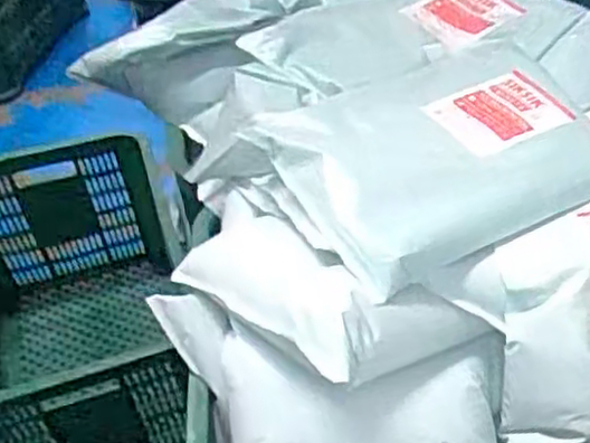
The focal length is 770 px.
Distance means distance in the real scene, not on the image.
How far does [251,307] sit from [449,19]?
0.434m

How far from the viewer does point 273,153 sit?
0.702m

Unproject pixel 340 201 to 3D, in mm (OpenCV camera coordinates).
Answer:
(40, -16, 655)

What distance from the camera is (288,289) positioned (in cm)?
61.7

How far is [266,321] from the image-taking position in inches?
23.76

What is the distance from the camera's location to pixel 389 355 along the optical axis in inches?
23.38

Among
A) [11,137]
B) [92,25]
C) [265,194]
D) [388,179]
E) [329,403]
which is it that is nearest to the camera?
[329,403]

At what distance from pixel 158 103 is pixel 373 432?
46.3 cm

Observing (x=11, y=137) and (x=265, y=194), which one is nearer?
(x=265, y=194)

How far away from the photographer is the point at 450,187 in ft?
2.152

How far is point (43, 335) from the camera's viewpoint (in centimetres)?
150.2

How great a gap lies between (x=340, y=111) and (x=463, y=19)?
0.751 feet

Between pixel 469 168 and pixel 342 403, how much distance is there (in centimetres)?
23.9

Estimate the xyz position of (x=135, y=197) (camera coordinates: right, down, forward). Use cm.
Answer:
(-27.5, -4.1, 143.5)

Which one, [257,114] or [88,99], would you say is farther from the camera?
[88,99]

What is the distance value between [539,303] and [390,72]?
311mm

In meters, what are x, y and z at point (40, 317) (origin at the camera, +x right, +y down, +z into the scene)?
(-0.460, 0.180, 1.509)

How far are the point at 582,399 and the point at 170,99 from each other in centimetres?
56.0

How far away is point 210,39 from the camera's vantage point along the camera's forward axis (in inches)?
34.01

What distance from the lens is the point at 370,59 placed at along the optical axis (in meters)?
0.809

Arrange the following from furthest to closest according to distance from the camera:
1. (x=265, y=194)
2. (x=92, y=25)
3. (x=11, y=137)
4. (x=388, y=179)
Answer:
(x=92, y=25), (x=11, y=137), (x=265, y=194), (x=388, y=179)

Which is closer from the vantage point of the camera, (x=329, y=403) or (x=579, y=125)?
(x=329, y=403)

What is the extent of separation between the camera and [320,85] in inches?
30.66
